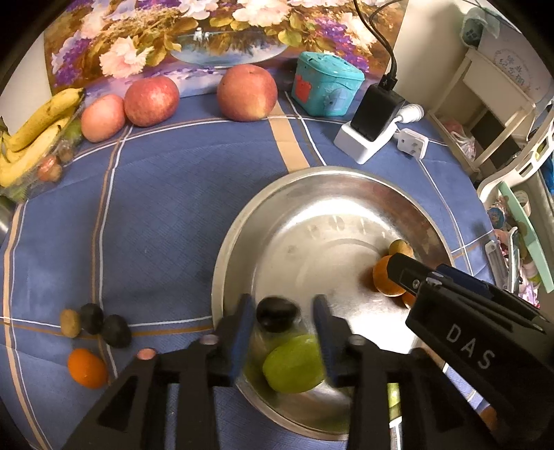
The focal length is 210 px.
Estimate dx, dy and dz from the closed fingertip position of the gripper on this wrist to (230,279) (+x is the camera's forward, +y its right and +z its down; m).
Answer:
(0.004, -0.032, -0.011)

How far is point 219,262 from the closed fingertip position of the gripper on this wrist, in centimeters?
4.5

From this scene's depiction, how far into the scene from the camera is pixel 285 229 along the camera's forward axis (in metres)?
0.18

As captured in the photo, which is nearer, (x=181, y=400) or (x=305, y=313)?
(x=181, y=400)

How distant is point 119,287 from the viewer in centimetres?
13.8

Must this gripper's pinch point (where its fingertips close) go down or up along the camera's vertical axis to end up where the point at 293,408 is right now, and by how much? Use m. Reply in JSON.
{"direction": "down", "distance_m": 0.077}

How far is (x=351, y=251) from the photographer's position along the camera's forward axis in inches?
7.40

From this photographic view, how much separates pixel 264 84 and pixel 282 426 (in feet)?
1.02

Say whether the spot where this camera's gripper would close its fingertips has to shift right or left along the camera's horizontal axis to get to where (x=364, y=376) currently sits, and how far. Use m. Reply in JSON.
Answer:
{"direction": "right", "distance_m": 0.027}

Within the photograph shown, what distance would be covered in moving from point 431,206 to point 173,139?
33.9cm

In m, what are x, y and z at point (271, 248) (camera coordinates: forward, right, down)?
(0.172, -0.007, 0.005)

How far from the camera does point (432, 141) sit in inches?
12.73

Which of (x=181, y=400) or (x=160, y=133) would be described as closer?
(x=181, y=400)

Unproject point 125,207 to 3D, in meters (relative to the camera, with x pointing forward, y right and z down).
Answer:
(0.163, -0.150, -0.035)

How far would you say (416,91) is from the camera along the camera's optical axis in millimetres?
357

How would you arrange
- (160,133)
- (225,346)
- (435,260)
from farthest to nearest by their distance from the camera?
1. (160,133)
2. (435,260)
3. (225,346)

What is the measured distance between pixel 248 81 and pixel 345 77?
12.4 cm

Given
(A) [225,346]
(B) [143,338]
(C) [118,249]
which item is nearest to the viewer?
(A) [225,346]

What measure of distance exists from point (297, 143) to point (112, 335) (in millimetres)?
261

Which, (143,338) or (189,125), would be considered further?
(189,125)

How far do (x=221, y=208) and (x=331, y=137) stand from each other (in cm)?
17.4

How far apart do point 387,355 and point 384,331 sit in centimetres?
11.6

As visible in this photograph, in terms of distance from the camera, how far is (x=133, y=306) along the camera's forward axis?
13.6 cm

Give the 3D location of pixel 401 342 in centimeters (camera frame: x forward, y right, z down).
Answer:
(16.2, 11.5, 9.4)

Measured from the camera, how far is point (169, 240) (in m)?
0.16

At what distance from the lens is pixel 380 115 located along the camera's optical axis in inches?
7.16

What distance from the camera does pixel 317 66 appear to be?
0.631 ft
